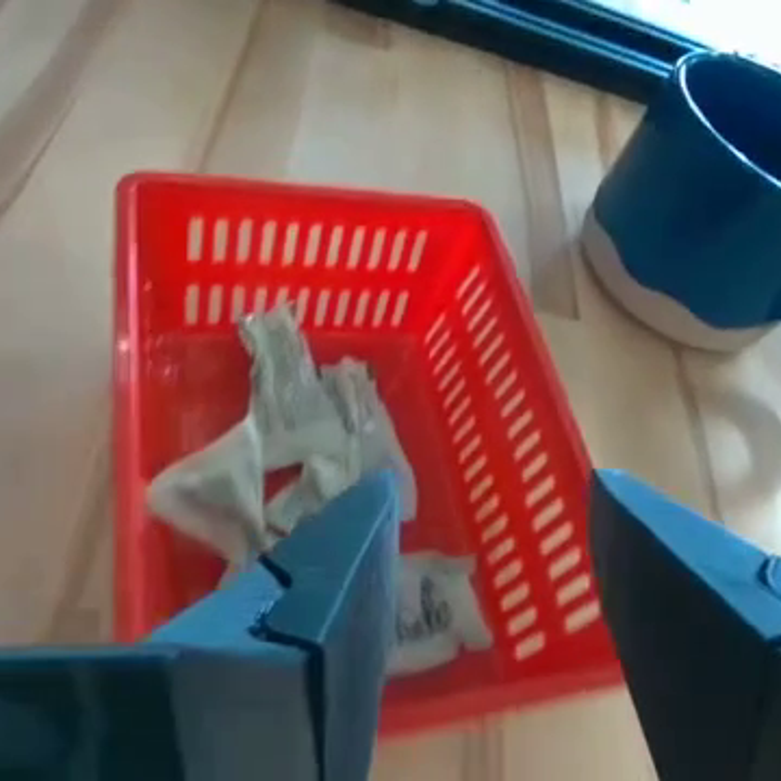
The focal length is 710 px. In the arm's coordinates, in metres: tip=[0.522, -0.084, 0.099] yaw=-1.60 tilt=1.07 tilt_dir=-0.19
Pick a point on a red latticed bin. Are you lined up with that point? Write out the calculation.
Red latticed bin: at (469, 413)
Spot straight below the gripper: (368, 698)
Gap right in the picture ≈ 0.023 m
Gap up in the picture ≈ 0.083 m
Picture right, in the arm's axes = (cos(yaw), sin(yaw)) = (cos(-1.60), sin(-1.60)) = (-0.029, -1.000)
Picture up, in the arm's axes = (-sin(yaw), cos(yaw)) = (1.000, -0.029)
Move = gap right × picture right + gap up × picture up = 0.023 × (-0.029, -1.000) + 0.083 × (1.000, -0.029) = (0.082, -0.025) m
Target = tip + move = (0.522, -0.084) + (0.082, -0.025) = (0.604, -0.109) m
Length of the move = √(0.082² + (-0.025)²) = 0.086 m
Lined up (within 0.02 m)? 0.086 ≥ 0.02, so no
